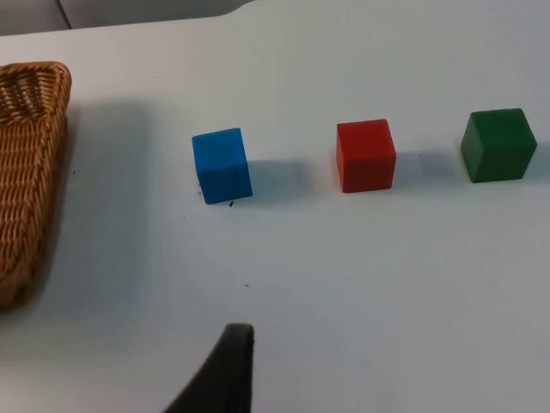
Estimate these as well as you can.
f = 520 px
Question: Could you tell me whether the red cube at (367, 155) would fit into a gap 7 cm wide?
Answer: yes

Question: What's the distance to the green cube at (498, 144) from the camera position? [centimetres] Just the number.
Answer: 47.1

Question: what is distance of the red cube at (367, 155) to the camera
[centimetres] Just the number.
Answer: 47.8

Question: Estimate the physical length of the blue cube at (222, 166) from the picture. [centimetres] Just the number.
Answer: 6.9

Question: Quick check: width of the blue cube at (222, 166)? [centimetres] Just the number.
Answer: 4.8

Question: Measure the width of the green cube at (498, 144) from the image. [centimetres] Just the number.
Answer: 7.4

